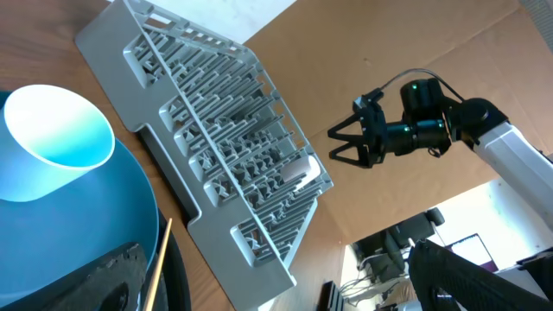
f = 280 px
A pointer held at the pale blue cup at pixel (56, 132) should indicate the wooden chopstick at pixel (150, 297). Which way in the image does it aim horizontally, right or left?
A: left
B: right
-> B
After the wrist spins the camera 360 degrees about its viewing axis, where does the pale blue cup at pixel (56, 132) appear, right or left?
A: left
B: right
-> A
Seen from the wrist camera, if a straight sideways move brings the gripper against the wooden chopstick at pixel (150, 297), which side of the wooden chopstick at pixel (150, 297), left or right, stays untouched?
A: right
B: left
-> B
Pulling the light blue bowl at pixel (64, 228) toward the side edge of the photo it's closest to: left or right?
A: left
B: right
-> A
